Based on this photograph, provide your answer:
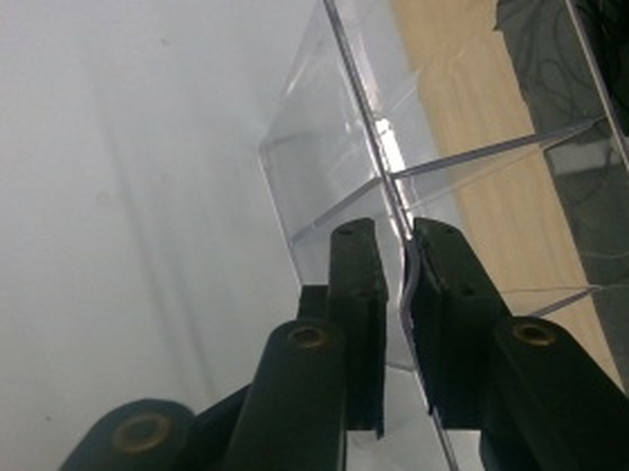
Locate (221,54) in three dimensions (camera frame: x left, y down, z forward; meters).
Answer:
(0.037, -0.072, 0.197)

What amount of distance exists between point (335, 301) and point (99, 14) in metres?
0.159

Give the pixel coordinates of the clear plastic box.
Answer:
(459, 189)

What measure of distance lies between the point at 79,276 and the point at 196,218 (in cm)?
4.2

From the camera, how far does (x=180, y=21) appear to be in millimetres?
194

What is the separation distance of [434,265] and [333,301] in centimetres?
2.1

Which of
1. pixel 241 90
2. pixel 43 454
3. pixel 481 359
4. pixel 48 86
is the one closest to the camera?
pixel 481 359

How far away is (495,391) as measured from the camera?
71 mm

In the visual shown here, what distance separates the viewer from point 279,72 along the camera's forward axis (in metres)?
0.206

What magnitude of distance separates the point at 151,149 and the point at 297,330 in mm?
128

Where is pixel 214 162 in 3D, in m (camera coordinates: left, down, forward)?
(0.037, -0.028, 0.188)

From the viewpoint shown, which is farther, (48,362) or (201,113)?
(201,113)

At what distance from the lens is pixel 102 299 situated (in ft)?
0.541

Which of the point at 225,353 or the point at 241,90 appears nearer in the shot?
the point at 225,353

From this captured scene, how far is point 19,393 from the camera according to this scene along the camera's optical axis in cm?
15.1

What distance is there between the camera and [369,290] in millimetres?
83

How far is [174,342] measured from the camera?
17.1cm

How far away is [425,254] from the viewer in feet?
0.305
